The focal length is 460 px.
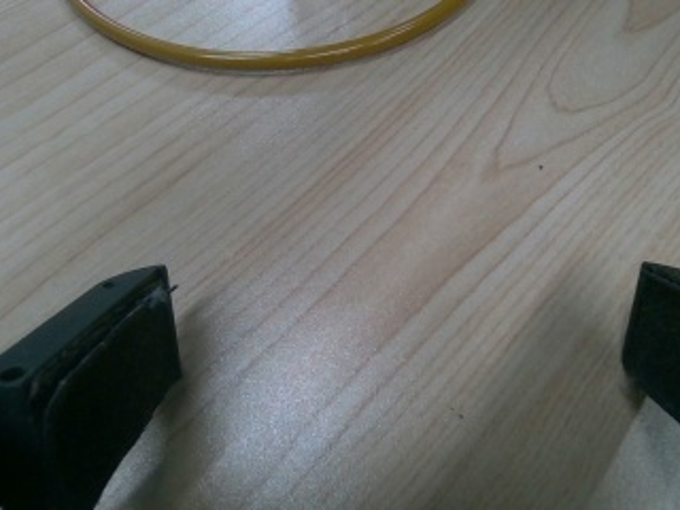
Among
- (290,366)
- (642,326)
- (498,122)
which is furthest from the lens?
(498,122)

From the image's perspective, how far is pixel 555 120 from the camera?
0.130 m

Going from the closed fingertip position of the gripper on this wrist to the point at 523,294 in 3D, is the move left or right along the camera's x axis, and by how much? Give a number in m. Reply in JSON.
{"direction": "right", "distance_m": 0.031}

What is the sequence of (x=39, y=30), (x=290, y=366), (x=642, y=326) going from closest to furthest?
(x=642, y=326), (x=290, y=366), (x=39, y=30)

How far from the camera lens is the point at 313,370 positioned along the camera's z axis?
10.2 cm

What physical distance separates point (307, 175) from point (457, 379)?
65mm

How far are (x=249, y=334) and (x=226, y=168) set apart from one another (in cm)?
4.7

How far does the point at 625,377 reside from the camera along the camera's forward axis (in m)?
0.099

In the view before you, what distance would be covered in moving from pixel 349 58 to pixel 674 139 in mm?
96

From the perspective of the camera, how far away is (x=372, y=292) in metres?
0.110

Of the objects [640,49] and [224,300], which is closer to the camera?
[224,300]

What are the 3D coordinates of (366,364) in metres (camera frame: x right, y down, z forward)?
(0.006, 0.024, 0.103)

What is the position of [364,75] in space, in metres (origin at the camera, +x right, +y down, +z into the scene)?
(0.007, -0.054, 0.139)

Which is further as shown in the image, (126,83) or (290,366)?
(126,83)

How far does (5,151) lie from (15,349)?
0.096m

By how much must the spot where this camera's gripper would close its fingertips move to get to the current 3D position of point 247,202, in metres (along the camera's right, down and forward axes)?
(-0.036, -0.021, 0.008)

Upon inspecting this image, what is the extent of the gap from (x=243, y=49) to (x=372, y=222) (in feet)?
0.239

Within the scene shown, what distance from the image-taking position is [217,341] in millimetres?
106

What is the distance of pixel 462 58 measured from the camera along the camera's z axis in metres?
0.141

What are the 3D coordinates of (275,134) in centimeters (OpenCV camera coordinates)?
(-1.8, -3.4, 13.1)

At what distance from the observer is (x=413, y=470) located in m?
0.093

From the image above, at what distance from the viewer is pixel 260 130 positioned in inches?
5.19

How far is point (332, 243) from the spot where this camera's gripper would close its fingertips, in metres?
0.018

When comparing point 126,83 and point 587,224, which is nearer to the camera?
point 587,224

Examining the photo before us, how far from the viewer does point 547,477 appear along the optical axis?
91 mm

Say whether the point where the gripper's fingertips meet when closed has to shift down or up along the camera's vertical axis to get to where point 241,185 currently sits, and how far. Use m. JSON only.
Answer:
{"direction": "up", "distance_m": 0.026}

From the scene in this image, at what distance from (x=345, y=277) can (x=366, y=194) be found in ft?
0.079
